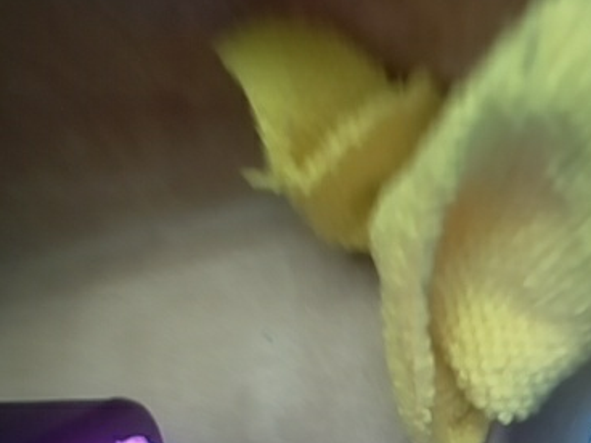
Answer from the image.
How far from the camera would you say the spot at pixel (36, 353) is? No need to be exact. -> approx. 12 cm
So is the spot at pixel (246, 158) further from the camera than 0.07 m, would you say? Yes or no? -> yes
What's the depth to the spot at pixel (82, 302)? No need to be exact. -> approx. 12 cm
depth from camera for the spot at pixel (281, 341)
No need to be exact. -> approx. 12 cm
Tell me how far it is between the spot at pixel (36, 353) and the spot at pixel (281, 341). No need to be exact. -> approx. 5 cm
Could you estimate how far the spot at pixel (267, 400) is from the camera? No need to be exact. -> approx. 11 cm
